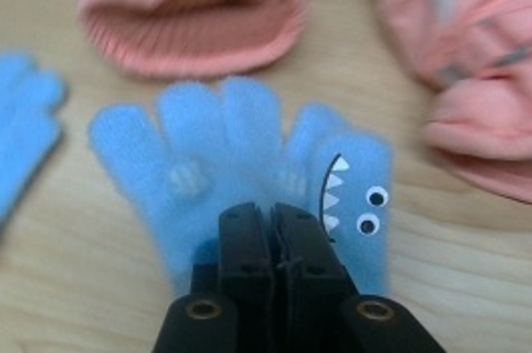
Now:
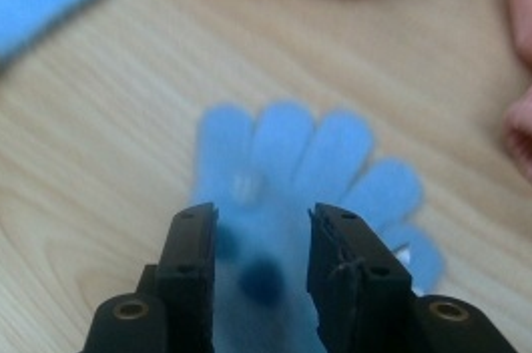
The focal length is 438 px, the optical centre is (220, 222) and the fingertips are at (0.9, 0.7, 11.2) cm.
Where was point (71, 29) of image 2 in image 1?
[44, 179]
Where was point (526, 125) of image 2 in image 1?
[440, 142]
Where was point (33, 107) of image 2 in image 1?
[37, 260]
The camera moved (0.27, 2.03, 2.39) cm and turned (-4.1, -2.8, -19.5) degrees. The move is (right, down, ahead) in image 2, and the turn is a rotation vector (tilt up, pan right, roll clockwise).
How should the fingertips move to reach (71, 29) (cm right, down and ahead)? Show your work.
In image 1: (44, 179)
Lens distortion: small
Without the rotation = (44, 179) rotated by (4.1, 2.8, 19.5) degrees = (95, 96)
Parallax in y = 96 - 29 = 67 px
Pixels from centre = 96 - 222 = -126 px
Depth = (focal length * move down - pixels from centre * move ahead) / parallax = (438 * 2.03 - (-126) * 2.39) / 67 = (889.14 - (-301.14)) / 67 = 1190.28 / 67 = 17.8 cm
Right of the camera = (x - centre x) * depth / focal length = (71 - 220) * 17.8 / 438 = -6.1 cm
Down from the camera = (y - centre y) * depth / focal length = (29 - 222) * 17.8 / 438 = -7.8 cm
Offset = (right, down, depth) - fingertips = (-6.1, -7.8, 17.8) - (0.9, 0.7, 11.2) = (-7.0, -8.5, 6.6) cm
Is that point where the fingertips would close? no
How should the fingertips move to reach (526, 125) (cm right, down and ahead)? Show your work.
In image 1: (440, 142)
Lens distortion: small
Without the rotation = (440, 142) rotated by (4.1, 2.8, 19.5) degrees = (490, 192)
Parallax in y = 192 - 125 = 67 px
Pixels from centre = 192 - 222 = -30 px
Depth = (focal length * move down - pixels from centre * move ahead) / parallax = (438 * 2.03 - (-30) * 2.39) / 67 = (889.14 - (-71.7)) / 67 = 960.84 / 67 = 14.3 cm
Right of the camera = (x - centre x) * depth / focal length = (526 - 220) * 14.3 / 438 = 10.0 cm
Down from the camera = (y - centre y) * depth / focal length = (125 - 222) * 14.3 / 438 = -3.2 cm
Offset = (right, down, depth) - fingertips = (10.0, -3.2, 14.3) - (0.9, 0.7, 11.2) = (9.1, -3.9, 3.1) cm
Is that point where the fingertips would close? no
